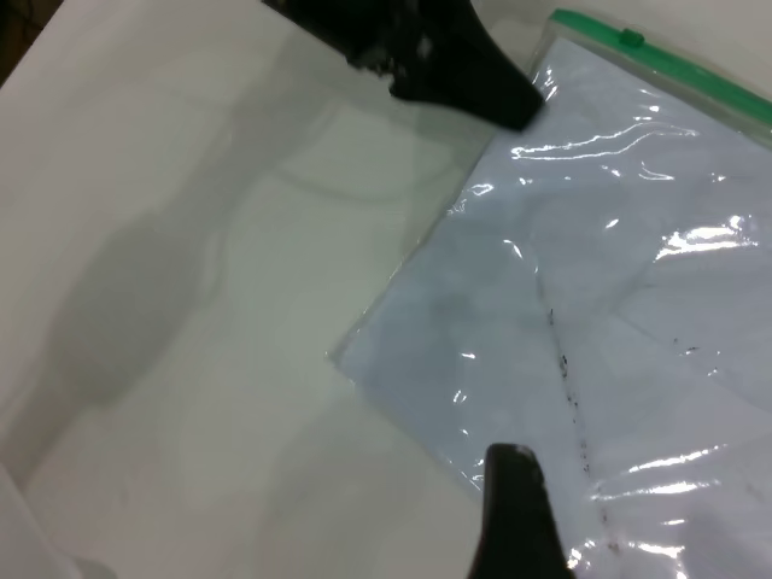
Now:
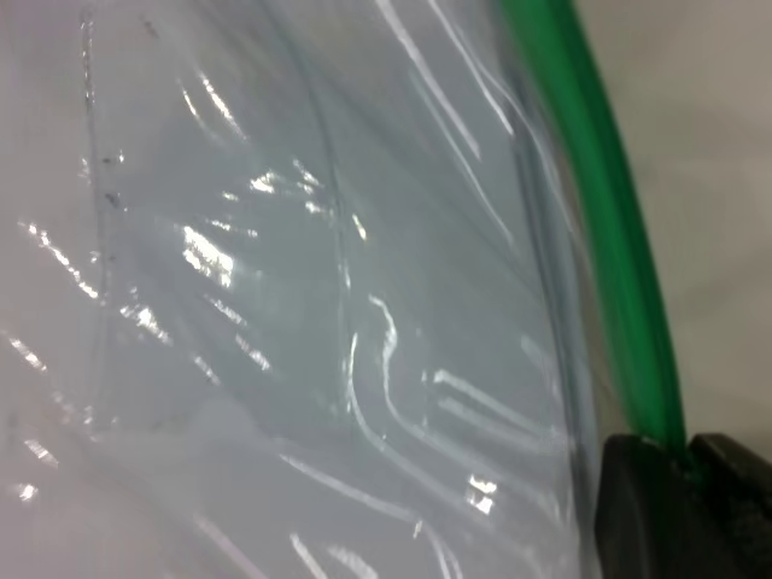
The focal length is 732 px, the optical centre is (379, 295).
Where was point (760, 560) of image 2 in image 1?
on the gripper
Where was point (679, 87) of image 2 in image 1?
out of view
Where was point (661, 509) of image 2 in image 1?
on the gripper
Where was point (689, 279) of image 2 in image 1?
out of view
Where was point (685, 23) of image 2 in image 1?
out of view
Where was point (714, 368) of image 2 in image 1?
out of view
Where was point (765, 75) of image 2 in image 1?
out of view
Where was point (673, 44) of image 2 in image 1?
out of view
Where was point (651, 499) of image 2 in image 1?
on the gripper
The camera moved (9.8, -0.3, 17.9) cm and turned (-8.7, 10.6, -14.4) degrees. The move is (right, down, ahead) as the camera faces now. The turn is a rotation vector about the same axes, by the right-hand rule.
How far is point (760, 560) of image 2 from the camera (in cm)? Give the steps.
Same point in image 1: it moves with the camera, so can't triangulate
Depth ≈ 8.9 cm
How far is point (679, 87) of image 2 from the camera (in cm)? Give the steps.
Same point in image 1: out of view, so can't triangulate
Depth ≈ 16.6 cm
